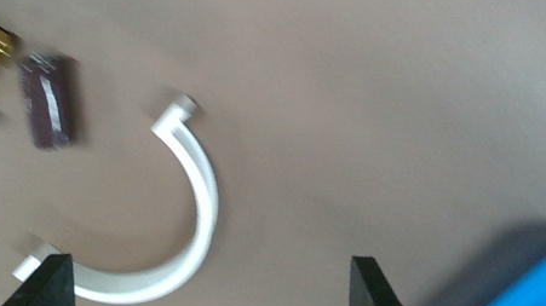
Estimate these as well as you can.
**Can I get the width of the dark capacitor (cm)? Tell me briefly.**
About 3.1 cm.

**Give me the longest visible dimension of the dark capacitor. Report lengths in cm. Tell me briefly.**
Approximately 6.4 cm.

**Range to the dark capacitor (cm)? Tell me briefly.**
It's about 31.1 cm away.

